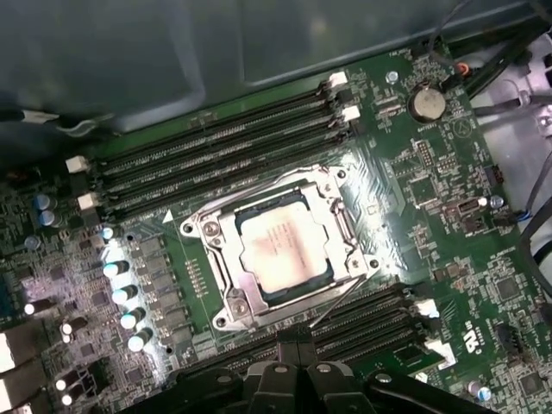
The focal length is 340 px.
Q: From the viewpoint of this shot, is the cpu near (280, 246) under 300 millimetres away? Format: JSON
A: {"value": true}
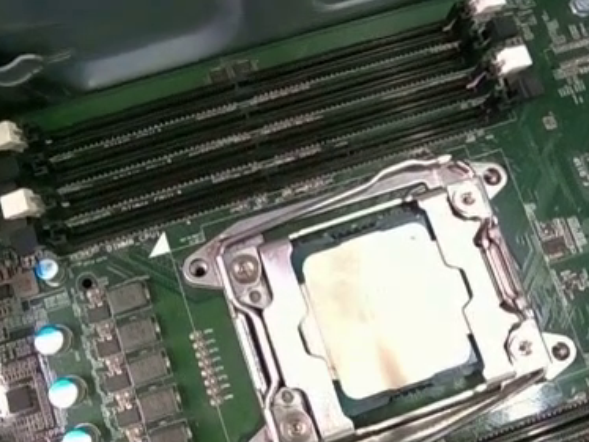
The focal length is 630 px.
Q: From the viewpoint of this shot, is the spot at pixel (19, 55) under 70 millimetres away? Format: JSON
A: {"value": false}
